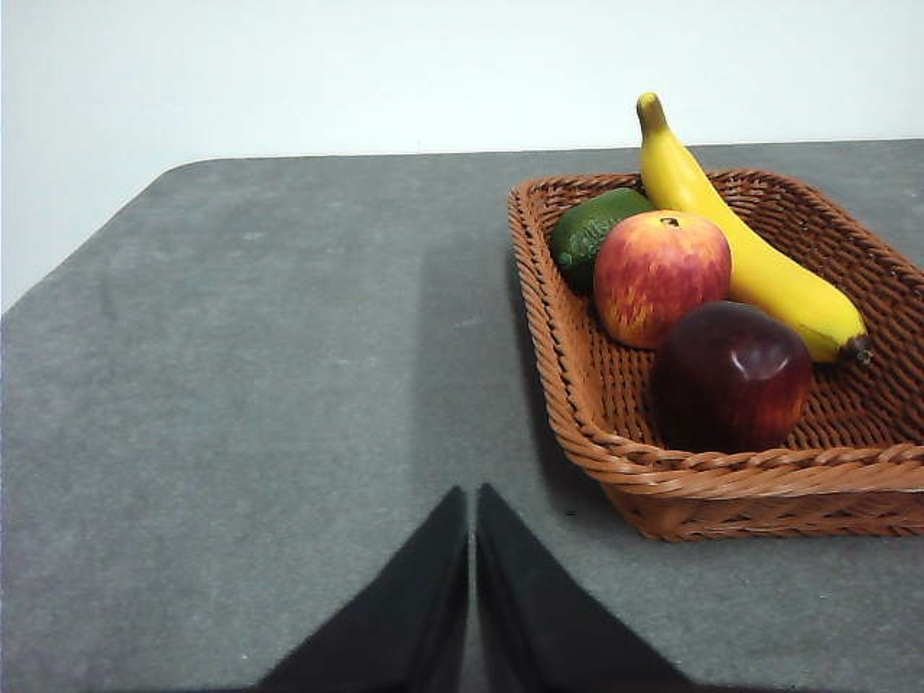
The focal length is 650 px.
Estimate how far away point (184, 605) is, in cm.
24.1
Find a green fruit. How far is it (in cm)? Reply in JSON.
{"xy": [592, 233], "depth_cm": 38.3}
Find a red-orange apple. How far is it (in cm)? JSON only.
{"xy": [660, 276], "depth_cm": 32.0}
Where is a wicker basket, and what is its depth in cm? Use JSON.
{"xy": [607, 449], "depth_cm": 21.7}
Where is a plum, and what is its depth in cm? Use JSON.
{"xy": [729, 376], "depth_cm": 25.7}
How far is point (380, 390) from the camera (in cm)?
34.9
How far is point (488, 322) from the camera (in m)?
0.407
